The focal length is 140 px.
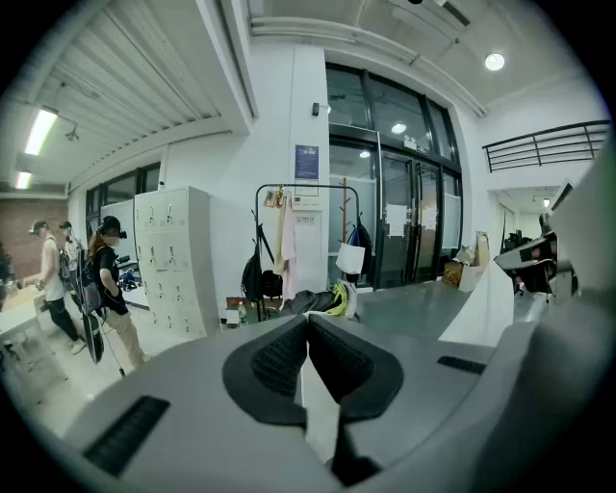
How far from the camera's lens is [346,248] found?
1.474 meters

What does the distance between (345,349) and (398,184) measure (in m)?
3.050

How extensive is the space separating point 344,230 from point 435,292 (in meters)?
2.482

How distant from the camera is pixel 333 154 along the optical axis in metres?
2.162

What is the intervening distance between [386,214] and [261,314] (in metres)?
2.446

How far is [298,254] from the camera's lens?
6.250 ft

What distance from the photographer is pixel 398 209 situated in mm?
2356

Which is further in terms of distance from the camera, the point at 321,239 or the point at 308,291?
the point at 321,239

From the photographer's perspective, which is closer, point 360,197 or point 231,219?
point 231,219

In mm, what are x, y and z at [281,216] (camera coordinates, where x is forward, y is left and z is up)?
(1201, 207, 238)

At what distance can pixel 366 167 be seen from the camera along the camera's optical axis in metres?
2.258

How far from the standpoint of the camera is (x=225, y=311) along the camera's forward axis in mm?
1813

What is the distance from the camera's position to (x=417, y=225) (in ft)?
7.958

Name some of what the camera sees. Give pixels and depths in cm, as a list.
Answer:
- clothes rack (305, 240): 189.4 cm

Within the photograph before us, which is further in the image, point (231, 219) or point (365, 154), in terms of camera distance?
point (365, 154)

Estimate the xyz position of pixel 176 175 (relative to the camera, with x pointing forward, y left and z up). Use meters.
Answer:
(1.534, 1.820, 0.968)

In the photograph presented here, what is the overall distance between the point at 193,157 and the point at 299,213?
1693 mm

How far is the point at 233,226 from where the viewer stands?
1737 mm
